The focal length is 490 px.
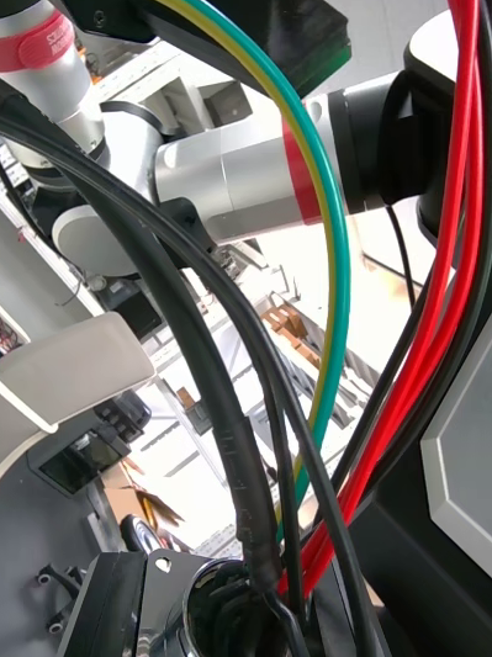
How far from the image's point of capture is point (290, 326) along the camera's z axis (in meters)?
3.28

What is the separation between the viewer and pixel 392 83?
336mm

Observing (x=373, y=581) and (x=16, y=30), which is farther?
(x=16, y=30)

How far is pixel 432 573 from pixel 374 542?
0.102ft

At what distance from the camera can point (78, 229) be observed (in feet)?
1.13

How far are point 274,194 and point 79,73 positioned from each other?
149mm

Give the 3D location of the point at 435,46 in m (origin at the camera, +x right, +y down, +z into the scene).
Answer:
(0.120, -0.179, 0.313)

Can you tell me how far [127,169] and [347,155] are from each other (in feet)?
0.53

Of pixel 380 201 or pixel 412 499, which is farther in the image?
pixel 380 201

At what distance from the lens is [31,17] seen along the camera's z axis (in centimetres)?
26.7

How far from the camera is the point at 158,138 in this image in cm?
38.6

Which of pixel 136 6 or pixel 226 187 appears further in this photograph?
pixel 226 187

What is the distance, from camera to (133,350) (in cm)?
104.5

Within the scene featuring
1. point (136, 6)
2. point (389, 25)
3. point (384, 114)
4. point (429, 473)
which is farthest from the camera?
point (389, 25)

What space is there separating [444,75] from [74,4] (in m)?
0.24

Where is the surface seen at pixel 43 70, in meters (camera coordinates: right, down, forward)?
(-0.121, -0.155, 0.292)

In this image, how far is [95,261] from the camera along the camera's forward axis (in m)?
0.36

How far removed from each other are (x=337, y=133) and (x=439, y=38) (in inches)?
3.23

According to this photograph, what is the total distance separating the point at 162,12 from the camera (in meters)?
0.14

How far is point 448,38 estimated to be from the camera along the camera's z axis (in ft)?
1.02

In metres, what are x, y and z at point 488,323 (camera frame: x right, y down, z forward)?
(0.090, -0.002, 0.180)

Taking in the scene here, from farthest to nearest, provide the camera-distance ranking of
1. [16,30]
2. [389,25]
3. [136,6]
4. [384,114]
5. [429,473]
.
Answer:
[389,25], [384,114], [16,30], [429,473], [136,6]

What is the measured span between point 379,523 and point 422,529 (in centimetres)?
1.9
